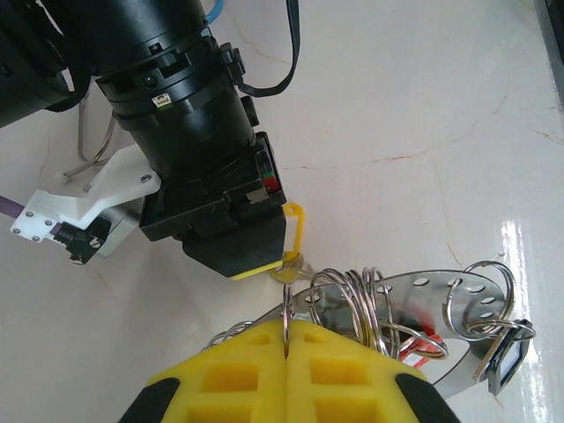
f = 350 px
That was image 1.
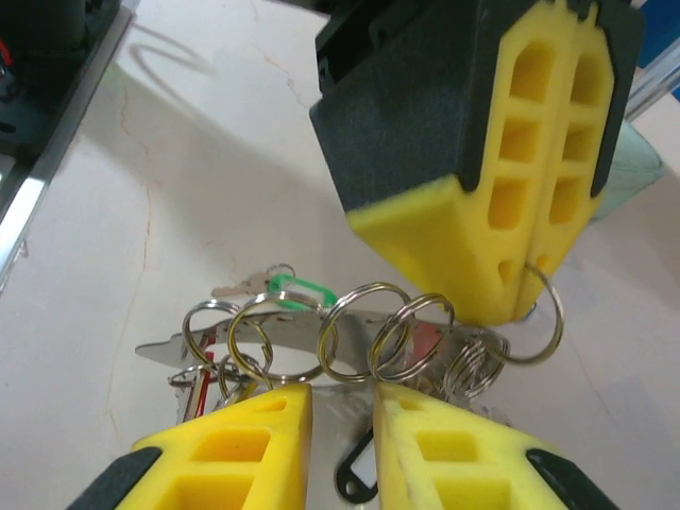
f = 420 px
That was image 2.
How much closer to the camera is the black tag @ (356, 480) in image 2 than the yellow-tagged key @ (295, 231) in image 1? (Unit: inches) 2.0 in
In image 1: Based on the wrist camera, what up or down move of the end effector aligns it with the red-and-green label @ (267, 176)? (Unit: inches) up by 0.7 in
